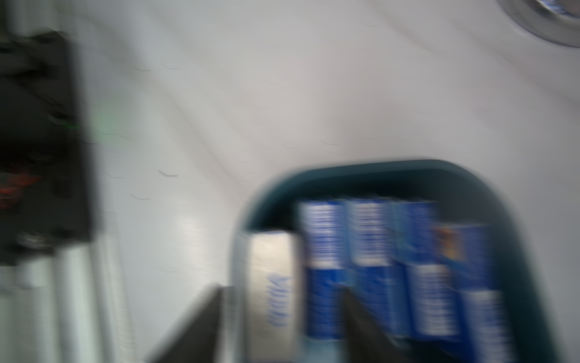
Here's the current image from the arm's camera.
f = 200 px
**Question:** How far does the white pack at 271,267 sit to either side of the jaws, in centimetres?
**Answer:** My estimate is 0.6 cm left.

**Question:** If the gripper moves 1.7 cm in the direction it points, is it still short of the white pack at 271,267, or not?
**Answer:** no

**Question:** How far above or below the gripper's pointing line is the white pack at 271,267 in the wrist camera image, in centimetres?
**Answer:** A correction of 1.1 cm up.

